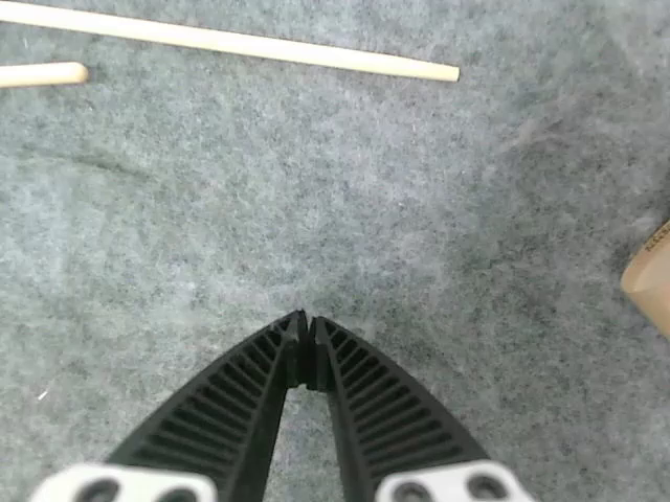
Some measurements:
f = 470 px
[INFO] camera distance difference the surface at (394, 159) vs the surface at (406, 398): 51 mm
[INFO] the surface at (136, 397) distance from viewpoint: 134 mm
[INFO] the surface at (92, 215) to the surface at (136, 397) straight line: 54 mm
[INFO] camera range to the surface at (136, 310): 137 mm
[INFO] depth reading for the surface at (54, 248): 138 mm
[INFO] line length the surface at (289, 450) to the surface at (54, 248): 90 mm
[INFO] depth of the surface at (289, 450): 135 mm
